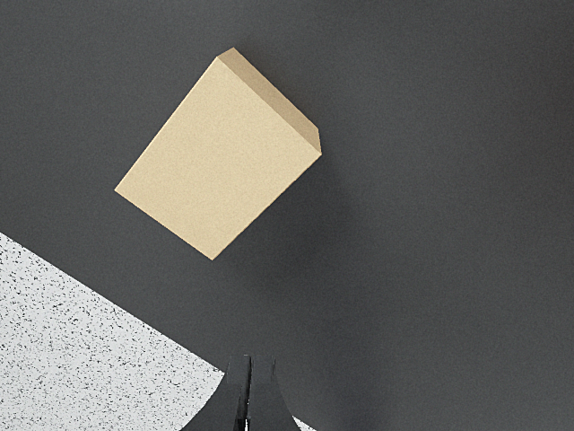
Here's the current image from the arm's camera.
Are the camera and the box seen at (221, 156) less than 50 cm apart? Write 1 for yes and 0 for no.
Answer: 1
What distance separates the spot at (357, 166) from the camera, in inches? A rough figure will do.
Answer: 10 in.
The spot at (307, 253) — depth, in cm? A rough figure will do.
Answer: 30 cm.
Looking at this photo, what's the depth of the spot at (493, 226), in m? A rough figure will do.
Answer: 0.28 m.
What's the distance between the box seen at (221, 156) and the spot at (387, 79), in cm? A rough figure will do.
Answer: 12 cm.
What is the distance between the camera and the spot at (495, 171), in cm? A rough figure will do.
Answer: 26 cm.
